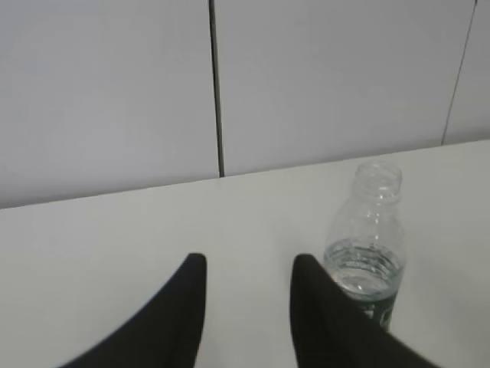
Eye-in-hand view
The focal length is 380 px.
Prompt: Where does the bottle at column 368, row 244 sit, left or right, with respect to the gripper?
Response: right

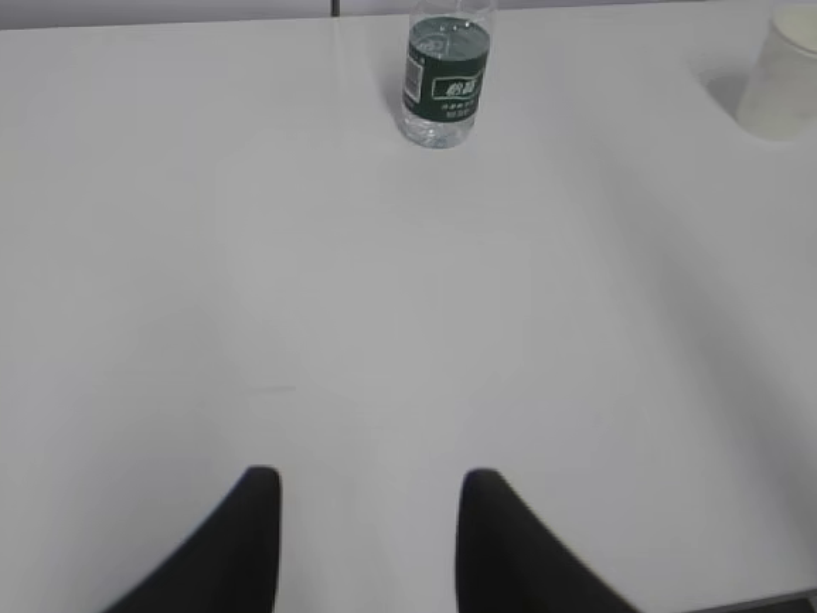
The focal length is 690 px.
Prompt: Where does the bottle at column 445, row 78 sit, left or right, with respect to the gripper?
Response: right

